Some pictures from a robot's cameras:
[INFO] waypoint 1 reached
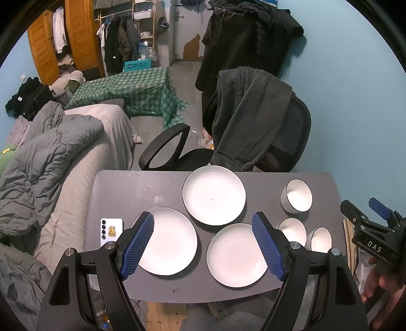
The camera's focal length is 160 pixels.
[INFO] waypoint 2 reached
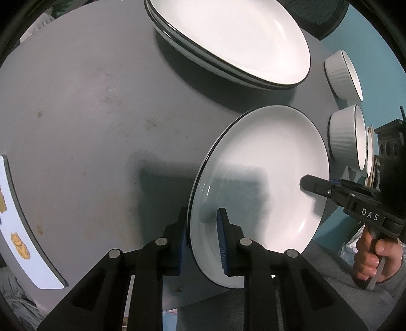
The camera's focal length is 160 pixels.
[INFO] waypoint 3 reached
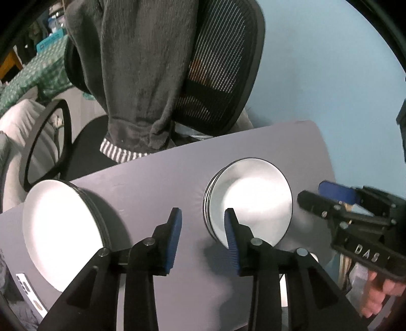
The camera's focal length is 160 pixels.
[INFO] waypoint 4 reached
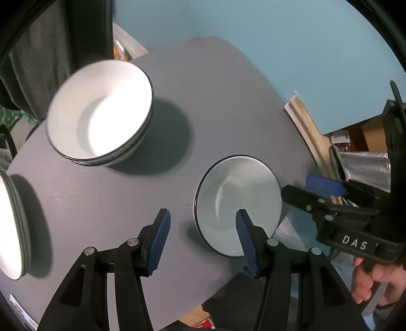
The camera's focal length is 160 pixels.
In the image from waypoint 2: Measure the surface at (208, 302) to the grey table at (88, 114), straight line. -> Best guess: 0.220m.
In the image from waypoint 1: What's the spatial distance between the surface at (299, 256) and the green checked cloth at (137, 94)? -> They're about 1.528m apart.
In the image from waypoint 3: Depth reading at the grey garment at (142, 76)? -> 0.251m from the camera.
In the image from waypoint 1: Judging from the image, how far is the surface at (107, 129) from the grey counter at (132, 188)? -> About 0.654m apart.
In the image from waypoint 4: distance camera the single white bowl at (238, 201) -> Maybe 0.208m.
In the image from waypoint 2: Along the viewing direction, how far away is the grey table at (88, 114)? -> 0.085m, roughly.
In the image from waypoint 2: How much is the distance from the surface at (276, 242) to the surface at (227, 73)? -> Somewhere around 0.165m.
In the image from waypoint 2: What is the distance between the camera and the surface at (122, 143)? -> It's 0.097m away.
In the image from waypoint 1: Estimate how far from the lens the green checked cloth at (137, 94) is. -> 1.221m or so.
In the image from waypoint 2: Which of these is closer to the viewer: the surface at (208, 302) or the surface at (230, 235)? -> the surface at (230, 235)
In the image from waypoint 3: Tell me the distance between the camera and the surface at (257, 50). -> That's 0.158m.
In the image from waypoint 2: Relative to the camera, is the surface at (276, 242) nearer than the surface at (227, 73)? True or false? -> false
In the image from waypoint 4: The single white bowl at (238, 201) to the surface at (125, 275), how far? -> approx 0.178m
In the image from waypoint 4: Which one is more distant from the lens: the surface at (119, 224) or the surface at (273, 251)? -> The surface at (119, 224) is further.
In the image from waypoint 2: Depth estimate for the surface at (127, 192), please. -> Close to 0.102m.
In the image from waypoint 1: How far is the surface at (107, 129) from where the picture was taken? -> I'd estimate 0.829m.
